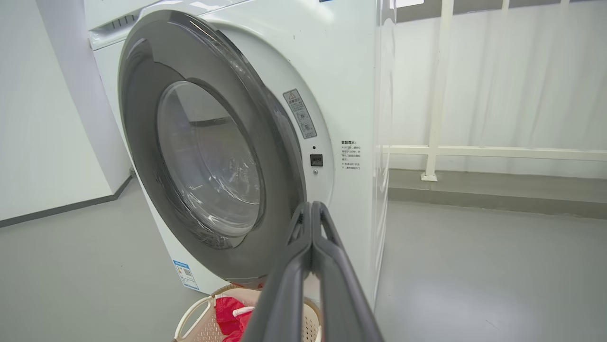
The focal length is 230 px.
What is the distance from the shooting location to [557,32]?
0.833m

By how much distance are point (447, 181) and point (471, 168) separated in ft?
0.574

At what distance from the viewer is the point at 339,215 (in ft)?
1.327

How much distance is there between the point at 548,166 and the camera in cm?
104.1

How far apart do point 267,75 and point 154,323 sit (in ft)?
2.451

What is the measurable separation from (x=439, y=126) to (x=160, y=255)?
1305 mm

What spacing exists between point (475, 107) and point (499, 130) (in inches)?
6.16

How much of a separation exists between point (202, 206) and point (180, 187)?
2.65 inches

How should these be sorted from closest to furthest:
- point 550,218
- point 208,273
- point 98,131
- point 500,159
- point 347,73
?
point 347,73, point 208,273, point 550,218, point 500,159, point 98,131

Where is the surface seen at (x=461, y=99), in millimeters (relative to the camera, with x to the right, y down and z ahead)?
(718, -312, 1039)

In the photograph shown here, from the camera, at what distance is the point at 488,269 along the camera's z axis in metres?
0.703

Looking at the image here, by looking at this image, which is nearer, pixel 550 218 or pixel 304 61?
pixel 304 61

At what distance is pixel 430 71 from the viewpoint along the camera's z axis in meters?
1.008

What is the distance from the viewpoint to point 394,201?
1.127 metres

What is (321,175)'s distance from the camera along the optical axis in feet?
1.348

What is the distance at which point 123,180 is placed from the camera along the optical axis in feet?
4.985

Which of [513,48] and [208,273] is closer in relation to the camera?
[208,273]

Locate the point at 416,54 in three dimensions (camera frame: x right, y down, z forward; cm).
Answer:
(49.4, -49.3, 100.6)

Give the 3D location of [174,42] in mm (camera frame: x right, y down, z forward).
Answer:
(-182, -177, 325)

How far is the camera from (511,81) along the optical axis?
95.1cm

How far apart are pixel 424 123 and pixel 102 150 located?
1808mm

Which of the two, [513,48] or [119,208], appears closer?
[513,48]

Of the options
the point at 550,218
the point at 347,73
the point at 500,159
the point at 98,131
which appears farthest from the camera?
the point at 98,131
